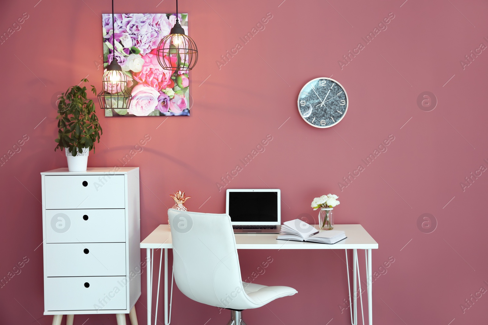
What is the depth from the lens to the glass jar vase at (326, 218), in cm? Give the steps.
Edges: (325, 208), (325, 230)
True span across the line of sight ≈ 14.4 cm
Span in pixels = 230 − 208 = 22 px
Focal length ≈ 370 px
Distance = focal length × true span / span in pixels = 370 × 14.4 / 22 = 242.2 cm
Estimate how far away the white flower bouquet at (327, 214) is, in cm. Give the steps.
Edges: (328, 193), (328, 230)
True span across the line of sight ≈ 23.6 cm
Span in pixels = 230 − 193 = 37 px
Distance = focal length × true span / span in pixels = 370 × 23.6 / 37 = 236.0 cm
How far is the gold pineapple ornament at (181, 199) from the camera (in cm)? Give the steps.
Edges: (170, 196), (190, 196)
True span across the line of sight ≈ 13.1 cm
Span in pixels = 190 − 170 = 20 px
Distance = focal length × true span / span in pixels = 370 × 13.1 / 20 = 242.3 cm
